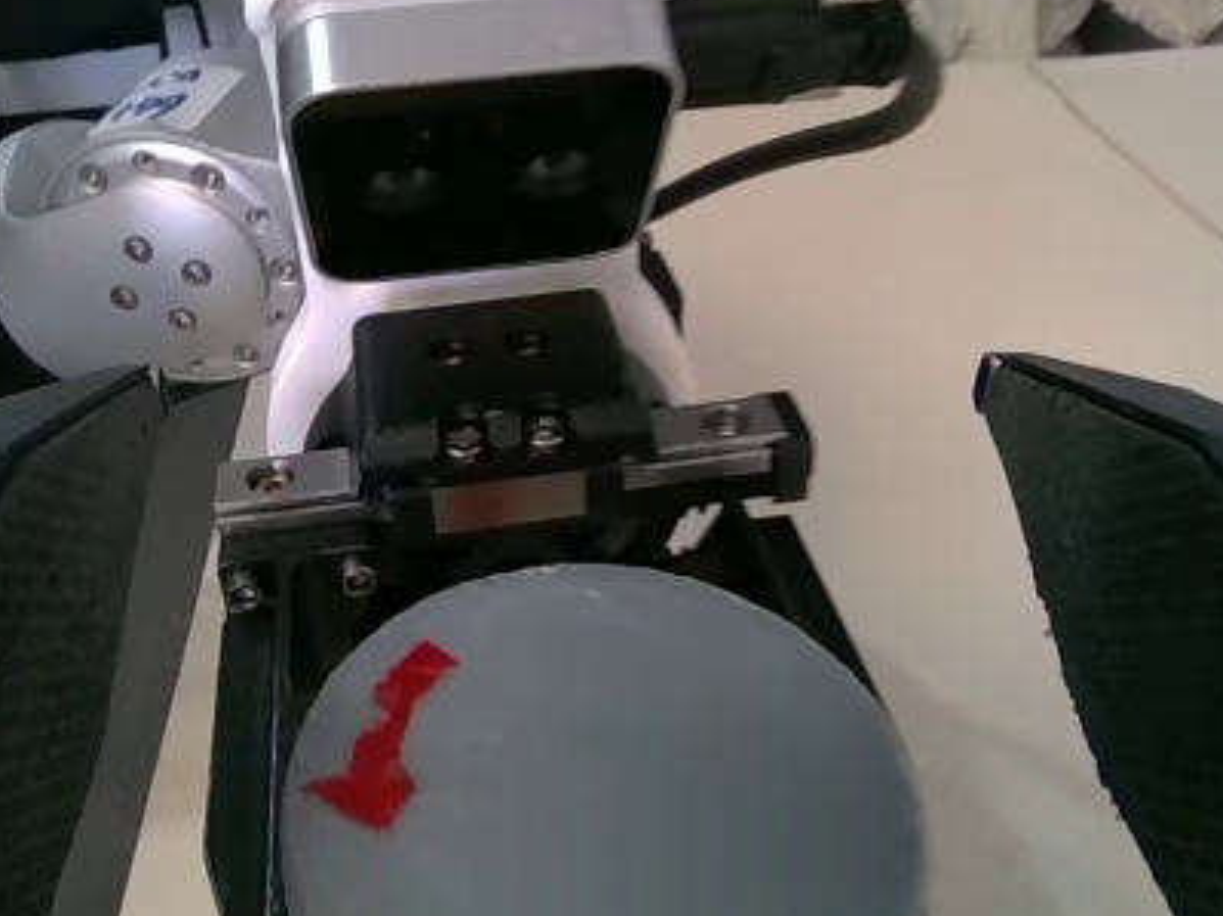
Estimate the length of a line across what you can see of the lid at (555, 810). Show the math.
Real size ≈ 4.6 cm
Endpoints: (283, 810), (918, 810)
Size in the image = 918 - 283 = 635 px
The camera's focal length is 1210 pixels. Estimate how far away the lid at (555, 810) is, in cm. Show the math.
Distance = focal length · real size / size in the image = 1210 · 4.6 / 635 = 8.8 cm
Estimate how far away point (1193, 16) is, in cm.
101.5
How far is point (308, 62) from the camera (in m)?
0.13
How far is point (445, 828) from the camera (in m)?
0.09
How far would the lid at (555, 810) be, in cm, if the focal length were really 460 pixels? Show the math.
Distance = focal length · real size / size in the image = 460 · 4.6 / 635 = 3.3 cm
